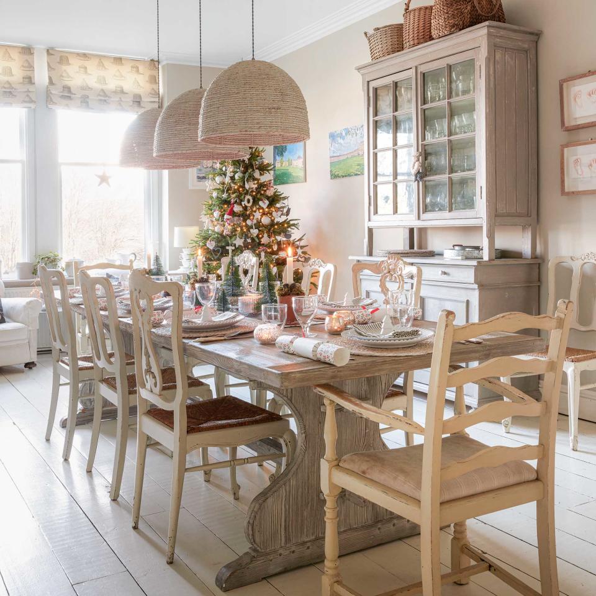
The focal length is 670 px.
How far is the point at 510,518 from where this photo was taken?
2.57 meters

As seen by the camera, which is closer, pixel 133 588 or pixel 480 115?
pixel 133 588

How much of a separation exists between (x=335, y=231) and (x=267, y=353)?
3983mm

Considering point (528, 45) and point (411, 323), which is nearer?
point (411, 323)

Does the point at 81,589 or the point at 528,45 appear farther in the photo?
the point at 528,45

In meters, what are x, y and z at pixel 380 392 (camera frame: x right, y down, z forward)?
(0.28, 0.32, 2.28)

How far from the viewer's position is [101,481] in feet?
9.94

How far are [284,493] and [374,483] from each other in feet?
1.65

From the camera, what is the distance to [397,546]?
2.36 metres

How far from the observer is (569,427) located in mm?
3684

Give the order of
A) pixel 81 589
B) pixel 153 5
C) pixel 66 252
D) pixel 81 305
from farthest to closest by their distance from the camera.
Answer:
pixel 66 252, pixel 153 5, pixel 81 305, pixel 81 589

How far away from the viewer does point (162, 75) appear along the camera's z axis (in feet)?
23.3

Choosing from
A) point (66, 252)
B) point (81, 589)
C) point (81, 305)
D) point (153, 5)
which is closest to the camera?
point (81, 589)

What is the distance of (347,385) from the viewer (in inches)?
87.2

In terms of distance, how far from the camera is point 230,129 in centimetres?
255

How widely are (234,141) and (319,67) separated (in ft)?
11.6

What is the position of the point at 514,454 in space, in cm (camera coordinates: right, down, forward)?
(56, 41, 175)

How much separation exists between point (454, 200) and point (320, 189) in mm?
2184

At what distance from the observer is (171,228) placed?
721 centimetres

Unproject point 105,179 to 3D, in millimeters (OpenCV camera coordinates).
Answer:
(-2023, -1248, 7062)

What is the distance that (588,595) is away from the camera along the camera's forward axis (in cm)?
200

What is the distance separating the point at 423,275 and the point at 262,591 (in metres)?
2.65

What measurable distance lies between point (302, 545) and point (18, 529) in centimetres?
110
